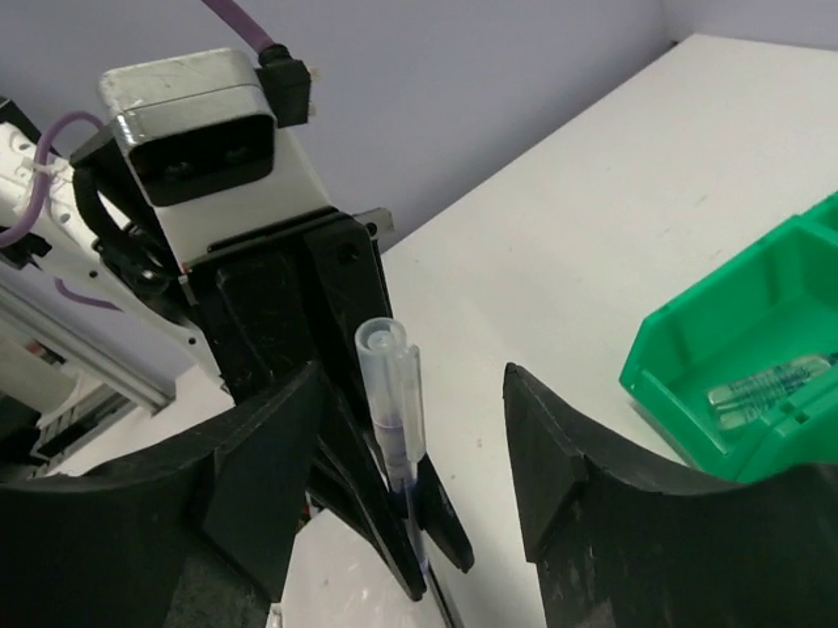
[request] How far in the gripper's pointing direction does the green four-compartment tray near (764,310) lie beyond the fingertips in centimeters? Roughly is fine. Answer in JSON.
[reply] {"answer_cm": 19}
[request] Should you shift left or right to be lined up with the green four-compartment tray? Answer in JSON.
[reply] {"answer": "right"}
